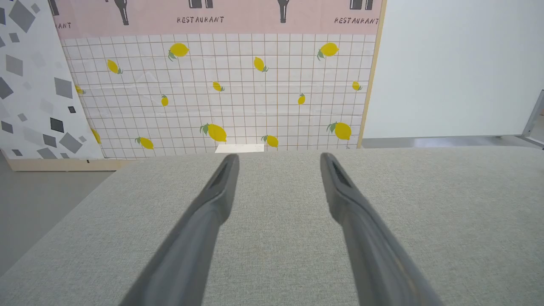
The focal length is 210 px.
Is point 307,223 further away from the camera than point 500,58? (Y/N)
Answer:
N
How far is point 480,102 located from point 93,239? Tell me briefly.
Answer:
Point 480,102 and point 93,239 are 168.5 cm apart.
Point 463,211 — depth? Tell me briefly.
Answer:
The distance from the camera to point 463,211 is 27.8 cm.
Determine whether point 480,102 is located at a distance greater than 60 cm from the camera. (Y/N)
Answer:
Y
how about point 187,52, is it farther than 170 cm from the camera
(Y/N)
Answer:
N
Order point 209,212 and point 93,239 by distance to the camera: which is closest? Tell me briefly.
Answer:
Comparing how far point 209,212 and point 93,239 are from the camera, the nearer is point 209,212.
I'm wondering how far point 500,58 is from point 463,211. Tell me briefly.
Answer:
A string stretched from point 463,211 to point 500,58 would measure 130.7 cm.
